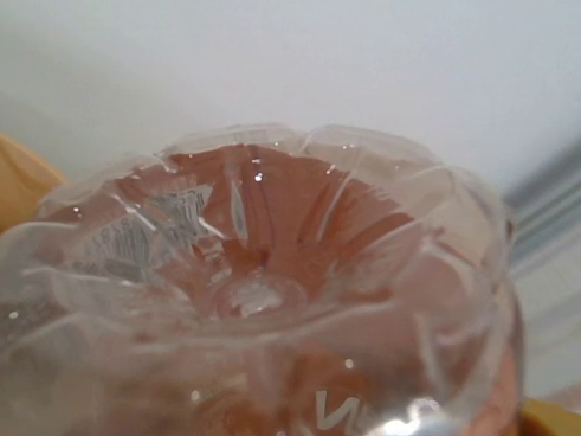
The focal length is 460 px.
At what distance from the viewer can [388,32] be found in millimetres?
513

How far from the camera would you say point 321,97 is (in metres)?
0.556

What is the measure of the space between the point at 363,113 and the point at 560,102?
312mm

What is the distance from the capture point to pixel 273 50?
19.33 inches

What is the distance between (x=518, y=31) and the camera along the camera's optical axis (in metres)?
0.558

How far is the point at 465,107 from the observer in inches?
24.95

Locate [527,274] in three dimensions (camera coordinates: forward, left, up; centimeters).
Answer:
(77.7, -39.5, -9.4)

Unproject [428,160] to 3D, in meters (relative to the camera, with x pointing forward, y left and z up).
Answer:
(0.703, -0.209, 0.087)

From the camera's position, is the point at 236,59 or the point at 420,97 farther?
the point at 420,97

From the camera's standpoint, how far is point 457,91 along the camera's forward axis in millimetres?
608

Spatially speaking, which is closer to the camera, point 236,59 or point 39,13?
point 39,13

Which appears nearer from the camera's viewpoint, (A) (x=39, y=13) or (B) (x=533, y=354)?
(A) (x=39, y=13)

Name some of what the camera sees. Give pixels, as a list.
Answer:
- copper-brown bottle (245, 327)

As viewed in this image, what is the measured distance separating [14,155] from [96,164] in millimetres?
309

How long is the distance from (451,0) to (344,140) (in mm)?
206

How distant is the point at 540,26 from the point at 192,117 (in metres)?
0.433

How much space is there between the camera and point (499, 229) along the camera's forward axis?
83.0 centimetres

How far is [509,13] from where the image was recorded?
535 millimetres
